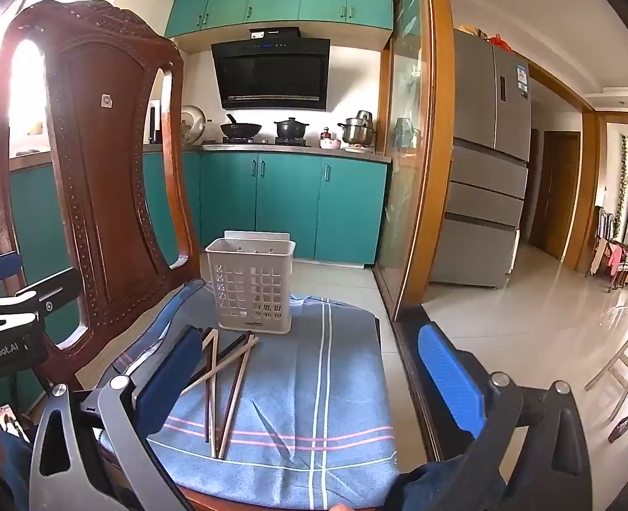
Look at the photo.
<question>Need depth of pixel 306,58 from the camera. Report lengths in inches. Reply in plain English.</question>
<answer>Looking through the camera, pixel 306,58 is about 56.8 in away.</answer>
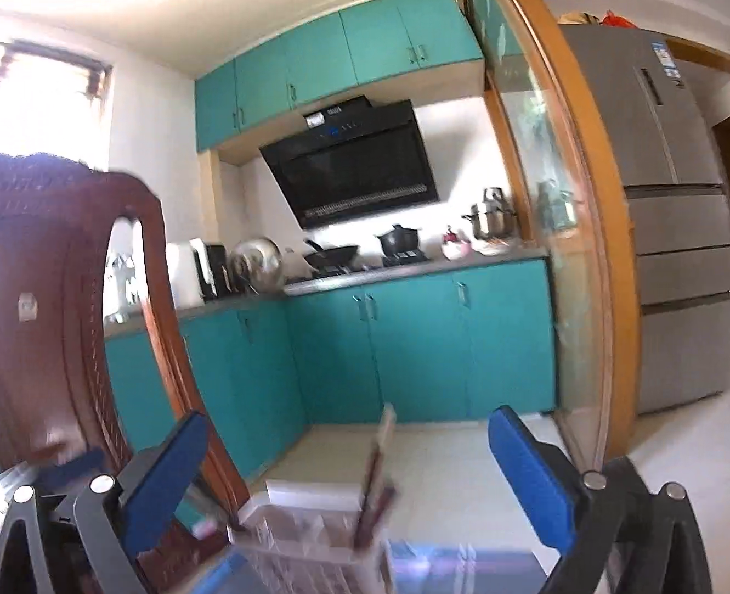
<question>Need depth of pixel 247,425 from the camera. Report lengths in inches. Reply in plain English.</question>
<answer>Looking through the camera, pixel 247,425 is about 48.9 in away.</answer>
